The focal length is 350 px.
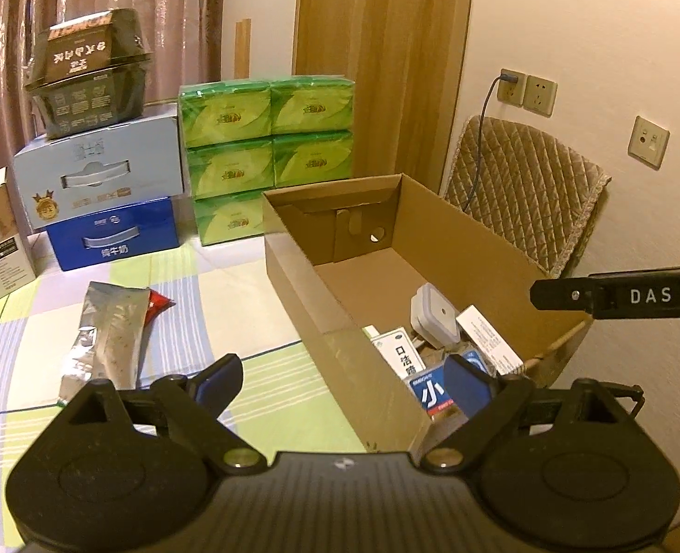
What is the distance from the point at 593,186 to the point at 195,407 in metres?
0.770

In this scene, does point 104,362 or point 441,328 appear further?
point 441,328

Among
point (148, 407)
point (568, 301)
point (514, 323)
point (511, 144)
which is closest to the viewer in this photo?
point (148, 407)

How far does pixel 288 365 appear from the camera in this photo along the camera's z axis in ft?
1.216

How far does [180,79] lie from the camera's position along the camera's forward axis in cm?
113.8

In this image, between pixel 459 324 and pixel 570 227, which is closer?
pixel 459 324

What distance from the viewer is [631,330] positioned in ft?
1.936

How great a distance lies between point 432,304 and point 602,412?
318 millimetres

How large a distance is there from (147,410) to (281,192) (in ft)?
1.207

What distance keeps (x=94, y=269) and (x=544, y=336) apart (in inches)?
25.48

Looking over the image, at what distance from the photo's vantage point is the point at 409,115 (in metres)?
0.842

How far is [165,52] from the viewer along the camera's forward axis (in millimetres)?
1047

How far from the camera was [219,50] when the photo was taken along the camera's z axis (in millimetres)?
1154

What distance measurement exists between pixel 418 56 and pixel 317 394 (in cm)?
83.0

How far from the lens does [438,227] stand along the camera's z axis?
450 millimetres

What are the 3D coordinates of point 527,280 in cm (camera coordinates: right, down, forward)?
(20.2, 0.4, 33.4)

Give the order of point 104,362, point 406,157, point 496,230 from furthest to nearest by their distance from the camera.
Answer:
point 406,157 > point 496,230 > point 104,362

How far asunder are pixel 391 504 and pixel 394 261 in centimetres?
50.2

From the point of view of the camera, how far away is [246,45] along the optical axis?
84.3 cm

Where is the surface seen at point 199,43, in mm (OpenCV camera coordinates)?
(-570, -936, 1078)

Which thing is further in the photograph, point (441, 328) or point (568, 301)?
point (441, 328)

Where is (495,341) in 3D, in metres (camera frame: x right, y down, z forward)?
(0.171, 0.071, 0.350)

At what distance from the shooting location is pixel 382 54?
27.52 inches
